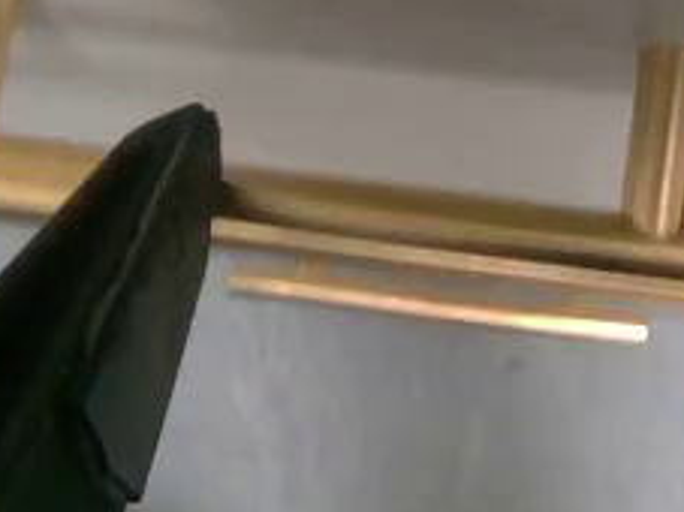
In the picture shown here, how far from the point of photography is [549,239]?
119 millimetres

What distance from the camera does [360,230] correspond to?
0.399 ft

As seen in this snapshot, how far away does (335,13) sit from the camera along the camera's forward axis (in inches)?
5.37

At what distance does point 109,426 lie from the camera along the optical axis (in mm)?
95

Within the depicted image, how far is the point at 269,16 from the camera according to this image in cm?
14.2

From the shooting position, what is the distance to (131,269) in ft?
0.33

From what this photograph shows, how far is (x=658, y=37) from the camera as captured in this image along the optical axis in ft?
0.40
